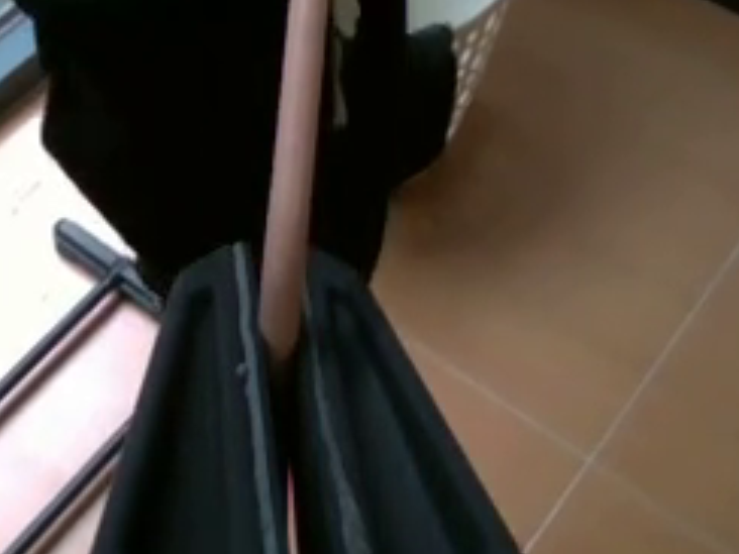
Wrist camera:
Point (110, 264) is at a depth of 1.3 meters.
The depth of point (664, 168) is 1.5 meters.
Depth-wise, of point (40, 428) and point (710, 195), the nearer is point (40, 428).
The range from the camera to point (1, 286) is 1.3 meters.
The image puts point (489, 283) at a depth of 1.3 meters.
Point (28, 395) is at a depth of 1.2 meters.
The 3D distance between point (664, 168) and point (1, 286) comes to 0.9 meters.
